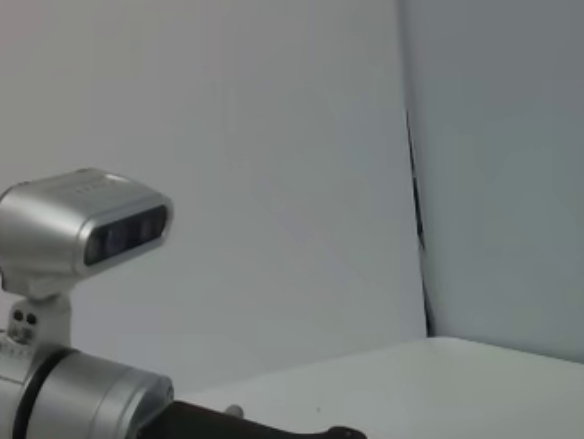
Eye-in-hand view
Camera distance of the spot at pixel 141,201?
46.7 cm.
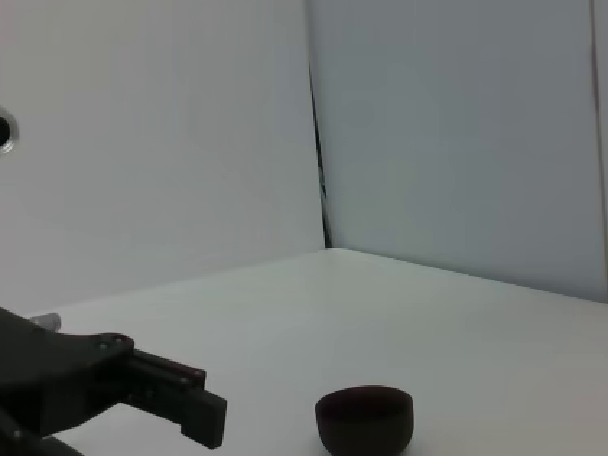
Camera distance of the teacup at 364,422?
43.2 cm.
